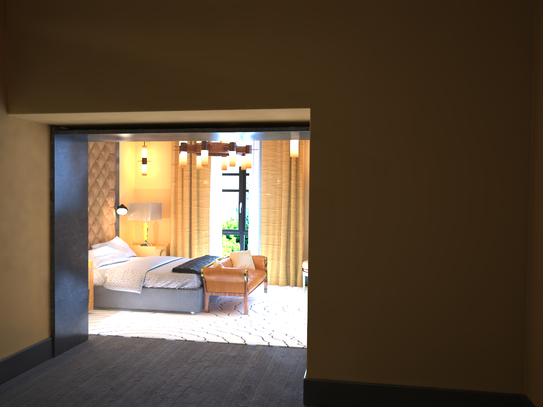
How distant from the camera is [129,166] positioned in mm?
8566

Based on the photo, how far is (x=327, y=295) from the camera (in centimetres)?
347

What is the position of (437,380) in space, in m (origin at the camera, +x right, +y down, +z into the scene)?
(1.19, 1.19, 3.35)

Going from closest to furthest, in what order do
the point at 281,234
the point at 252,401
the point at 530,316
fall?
the point at 530,316, the point at 252,401, the point at 281,234

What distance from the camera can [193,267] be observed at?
6321 mm

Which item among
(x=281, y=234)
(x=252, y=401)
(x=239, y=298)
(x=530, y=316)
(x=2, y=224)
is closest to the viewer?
(x=530, y=316)

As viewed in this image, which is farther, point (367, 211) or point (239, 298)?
point (239, 298)

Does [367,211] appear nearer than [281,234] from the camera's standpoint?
Yes

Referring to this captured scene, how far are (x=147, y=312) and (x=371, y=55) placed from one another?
14.5ft

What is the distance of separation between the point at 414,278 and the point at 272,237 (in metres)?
5.01

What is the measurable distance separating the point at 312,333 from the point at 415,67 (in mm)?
2054

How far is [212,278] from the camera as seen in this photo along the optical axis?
618cm

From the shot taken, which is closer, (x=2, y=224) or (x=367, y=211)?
(x=367, y=211)

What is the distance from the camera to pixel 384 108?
336 cm

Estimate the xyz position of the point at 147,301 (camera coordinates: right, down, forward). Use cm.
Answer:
(-164, 117, 620)

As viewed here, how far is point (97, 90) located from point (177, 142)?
4787 mm

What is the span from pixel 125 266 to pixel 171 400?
3.24m

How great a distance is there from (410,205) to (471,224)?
0.43 meters

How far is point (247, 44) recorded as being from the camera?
351cm

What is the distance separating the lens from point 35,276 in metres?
4.24

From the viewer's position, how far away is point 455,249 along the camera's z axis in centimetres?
331

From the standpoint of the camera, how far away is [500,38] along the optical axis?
10.6ft

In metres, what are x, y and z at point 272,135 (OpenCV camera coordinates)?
(0.01, -0.71, 4.28)
